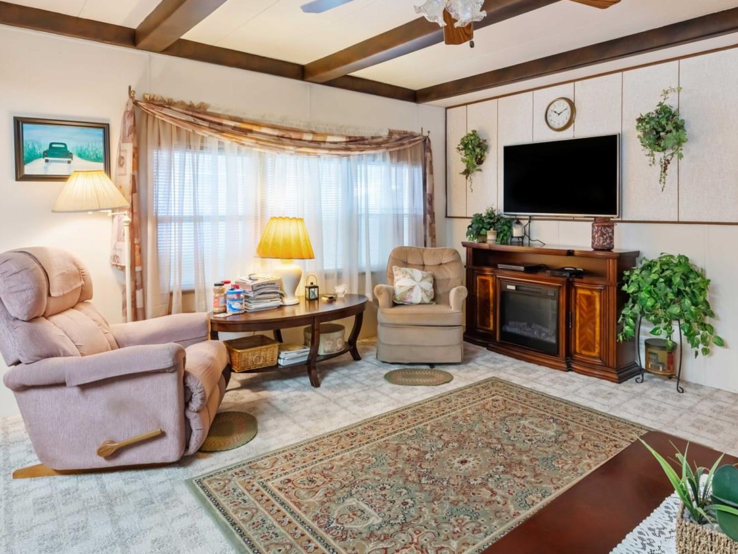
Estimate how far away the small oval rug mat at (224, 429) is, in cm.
293.4
